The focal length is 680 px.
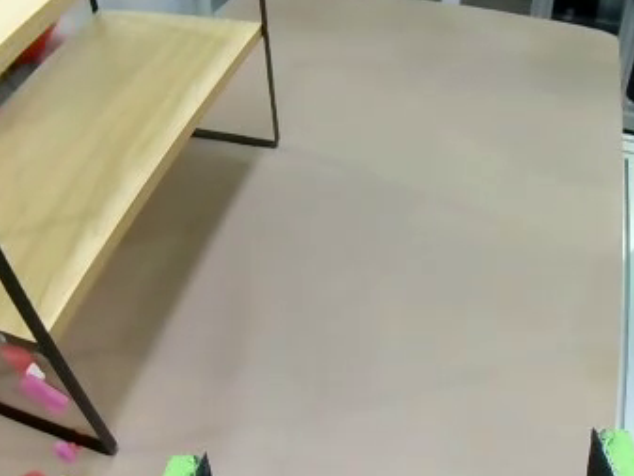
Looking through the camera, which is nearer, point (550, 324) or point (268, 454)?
point (268, 454)

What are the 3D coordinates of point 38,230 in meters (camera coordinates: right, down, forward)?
(-0.208, -0.006, 0.483)

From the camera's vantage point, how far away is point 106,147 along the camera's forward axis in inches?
21.42

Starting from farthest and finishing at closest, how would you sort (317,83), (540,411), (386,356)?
(317,83) → (386,356) → (540,411)

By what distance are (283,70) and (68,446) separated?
22.02 inches

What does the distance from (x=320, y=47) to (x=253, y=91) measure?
0.437 ft

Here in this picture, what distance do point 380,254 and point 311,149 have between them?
0.18m

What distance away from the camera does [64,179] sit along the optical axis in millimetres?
521

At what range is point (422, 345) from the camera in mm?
590

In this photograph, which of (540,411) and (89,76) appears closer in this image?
(540,411)

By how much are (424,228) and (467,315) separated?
114 mm

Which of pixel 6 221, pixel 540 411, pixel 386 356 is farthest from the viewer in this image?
pixel 386 356

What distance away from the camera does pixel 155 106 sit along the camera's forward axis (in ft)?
1.90

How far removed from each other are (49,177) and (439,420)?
0.37 metres

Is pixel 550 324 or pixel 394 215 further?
pixel 394 215

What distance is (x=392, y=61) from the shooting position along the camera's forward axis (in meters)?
0.90

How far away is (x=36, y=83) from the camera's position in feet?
2.04

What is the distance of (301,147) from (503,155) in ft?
0.76

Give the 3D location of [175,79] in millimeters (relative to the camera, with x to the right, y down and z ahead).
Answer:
(-129, -144, 605)

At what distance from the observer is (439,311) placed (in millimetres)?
615

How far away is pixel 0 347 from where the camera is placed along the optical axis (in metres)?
0.61

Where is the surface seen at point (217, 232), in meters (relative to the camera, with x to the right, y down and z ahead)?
(-0.102, -0.006, 0.697)

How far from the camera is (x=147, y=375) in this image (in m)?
0.58
